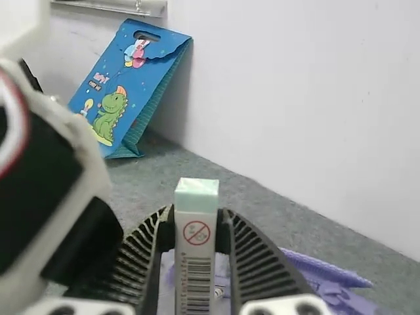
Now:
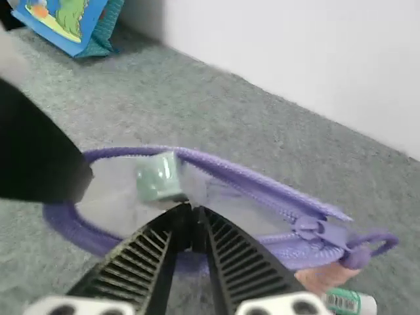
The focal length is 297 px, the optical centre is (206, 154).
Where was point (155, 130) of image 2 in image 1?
hidden
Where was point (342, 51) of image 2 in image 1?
[347, 161]
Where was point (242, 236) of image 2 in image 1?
on the gripper
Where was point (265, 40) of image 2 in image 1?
[275, 149]
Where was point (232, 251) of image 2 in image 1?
on the gripper
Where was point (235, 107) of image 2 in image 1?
[249, 208]
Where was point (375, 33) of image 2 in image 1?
[376, 147]
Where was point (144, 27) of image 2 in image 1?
[167, 134]
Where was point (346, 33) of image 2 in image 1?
[348, 147]
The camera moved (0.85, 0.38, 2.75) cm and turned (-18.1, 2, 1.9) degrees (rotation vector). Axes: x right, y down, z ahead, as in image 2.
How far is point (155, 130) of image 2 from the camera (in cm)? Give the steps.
Same point in image 1: hidden, so can't triangulate
Depth by eye ≈ 38.9 cm
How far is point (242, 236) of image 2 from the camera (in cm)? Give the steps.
Same point in image 1: it moves with the camera, so can't triangulate
Depth by eye ≈ 10.7 cm
